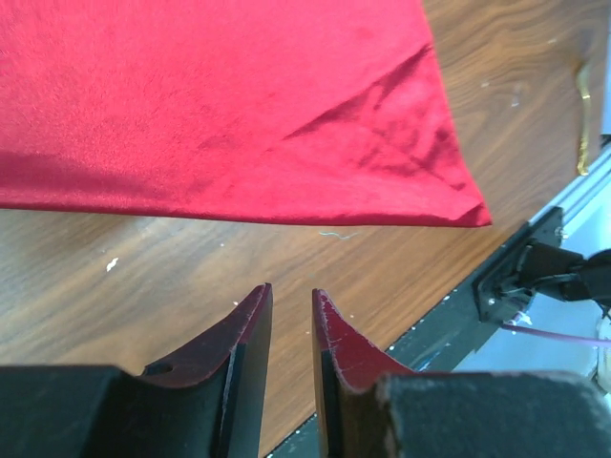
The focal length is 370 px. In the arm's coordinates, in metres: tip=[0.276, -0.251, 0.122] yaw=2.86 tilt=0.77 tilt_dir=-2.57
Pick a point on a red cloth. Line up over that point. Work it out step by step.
Red cloth: pixel (239, 110)
Where the gripper would land: (201, 226)
Error right in the image: about 0.027 m
Error up in the image: about 0.072 m
Image right, in the arm's axes = (cos(yaw), sin(yaw)) = (cos(2.86), sin(2.86)) = (-0.961, 0.278)
Image up, in the arm's axes = (-sin(yaw), cos(yaw)) = (-0.278, -0.961)
Move = error right * image right + error up * image up = 0.027 * (-0.961, 0.278) + 0.072 * (-0.278, -0.961) = (-0.046, -0.062) m
New position = tip + move = (0.276, -0.251) + (-0.046, -0.062) = (0.230, -0.313) m
Distance to move = sqrt((-0.046)^2 + (-0.062)^2) = 0.077 m
Lined up before moving (within 0.02 m)? 0.077 >= 0.02, so no
